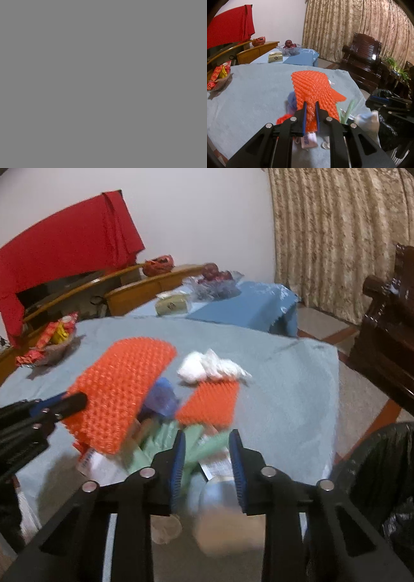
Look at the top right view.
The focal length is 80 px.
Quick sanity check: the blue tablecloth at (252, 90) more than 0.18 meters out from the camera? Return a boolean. true
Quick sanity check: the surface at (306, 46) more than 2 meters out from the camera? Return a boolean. true
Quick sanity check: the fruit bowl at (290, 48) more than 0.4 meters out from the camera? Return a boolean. true
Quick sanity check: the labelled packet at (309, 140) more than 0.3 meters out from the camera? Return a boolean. false
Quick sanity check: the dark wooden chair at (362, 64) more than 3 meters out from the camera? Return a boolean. false
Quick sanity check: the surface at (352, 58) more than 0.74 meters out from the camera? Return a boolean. true
